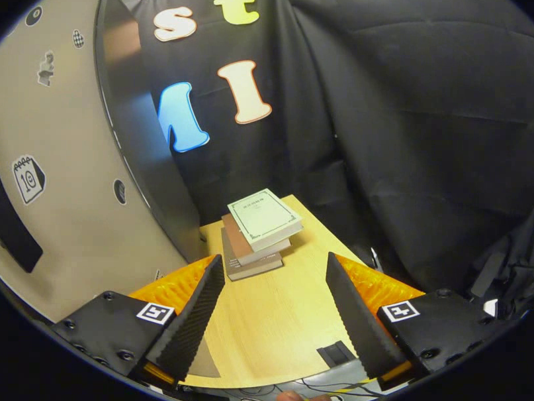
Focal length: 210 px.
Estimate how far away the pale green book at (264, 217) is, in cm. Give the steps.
Physical size ≈ 16.2 cm
Endpoints: (240, 229), (288, 206)
Apparent size = √((288 - 240)² + (229 - 206)²) = 53 px
Depth = focal length × physical size / apparent size = 210 × 16.2 / 53 = 64.2 cm
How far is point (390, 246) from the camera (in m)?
0.742
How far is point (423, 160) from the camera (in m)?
0.570
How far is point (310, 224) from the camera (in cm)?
69.8
